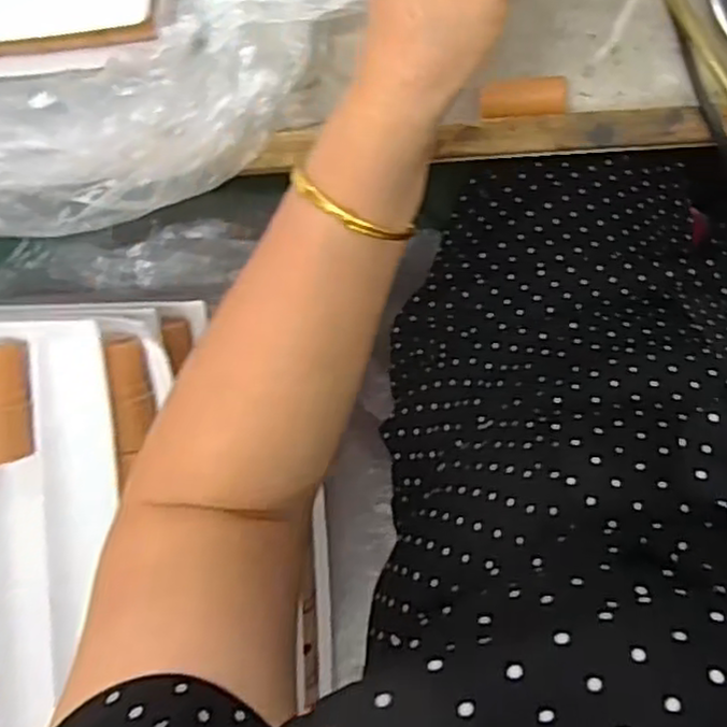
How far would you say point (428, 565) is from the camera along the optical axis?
36.6cm

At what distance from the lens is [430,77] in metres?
0.273

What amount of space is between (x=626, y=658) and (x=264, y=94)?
11.80 inches

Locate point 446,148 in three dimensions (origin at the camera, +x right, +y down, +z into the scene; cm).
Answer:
(4.3, -11.0, 35.4)

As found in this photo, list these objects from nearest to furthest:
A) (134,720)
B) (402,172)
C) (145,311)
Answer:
(134,720), (402,172), (145,311)

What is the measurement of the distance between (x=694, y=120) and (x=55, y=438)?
366mm

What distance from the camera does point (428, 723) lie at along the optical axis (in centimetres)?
19.2

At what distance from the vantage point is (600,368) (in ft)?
1.210

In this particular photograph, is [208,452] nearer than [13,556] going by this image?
Yes

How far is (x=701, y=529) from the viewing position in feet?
0.939

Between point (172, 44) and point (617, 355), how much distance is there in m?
0.271

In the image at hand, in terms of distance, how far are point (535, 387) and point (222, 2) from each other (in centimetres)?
24.8

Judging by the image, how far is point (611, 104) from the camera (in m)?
0.347

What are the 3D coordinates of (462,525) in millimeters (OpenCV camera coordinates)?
(51, 72, 358)

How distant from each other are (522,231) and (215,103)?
209mm

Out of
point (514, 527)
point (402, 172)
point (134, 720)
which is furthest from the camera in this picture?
point (514, 527)

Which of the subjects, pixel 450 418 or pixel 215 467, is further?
pixel 450 418

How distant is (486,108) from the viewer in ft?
1.165

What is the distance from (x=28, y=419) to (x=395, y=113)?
259 mm

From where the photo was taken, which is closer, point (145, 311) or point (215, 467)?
point (215, 467)

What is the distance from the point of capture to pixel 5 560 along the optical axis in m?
0.455

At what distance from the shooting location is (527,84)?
34.4 cm

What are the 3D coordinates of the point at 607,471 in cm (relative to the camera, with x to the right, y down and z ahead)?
(10.7, 4.5, 31.1)
